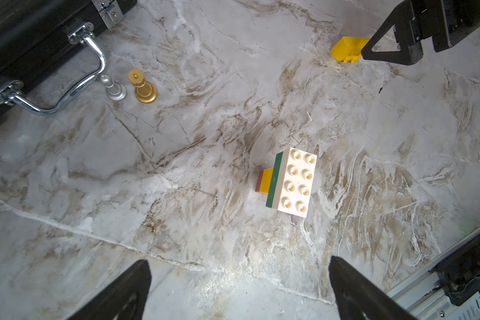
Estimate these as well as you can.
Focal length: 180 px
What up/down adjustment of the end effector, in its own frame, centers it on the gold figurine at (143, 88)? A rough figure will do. 6cm up
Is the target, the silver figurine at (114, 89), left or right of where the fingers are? left
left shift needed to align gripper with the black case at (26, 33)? yes
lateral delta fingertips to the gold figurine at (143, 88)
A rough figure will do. 13cm left
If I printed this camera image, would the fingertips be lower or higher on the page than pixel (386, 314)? higher
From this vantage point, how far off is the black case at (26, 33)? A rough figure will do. 19cm
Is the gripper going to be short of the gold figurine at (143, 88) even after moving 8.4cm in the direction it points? yes
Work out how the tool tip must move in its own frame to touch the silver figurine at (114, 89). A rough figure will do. 17cm left / 6cm up / 20cm forward
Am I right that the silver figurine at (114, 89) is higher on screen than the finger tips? yes
